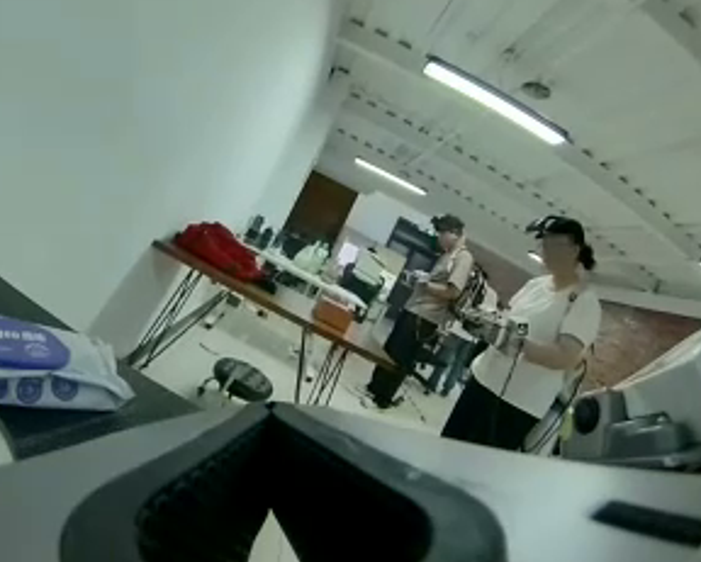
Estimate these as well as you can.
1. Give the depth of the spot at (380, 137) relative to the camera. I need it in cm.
Estimated at 416.7 cm.
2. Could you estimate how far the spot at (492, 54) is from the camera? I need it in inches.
Its depth is about 100.4 in.
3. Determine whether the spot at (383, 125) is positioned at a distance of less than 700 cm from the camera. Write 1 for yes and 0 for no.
1
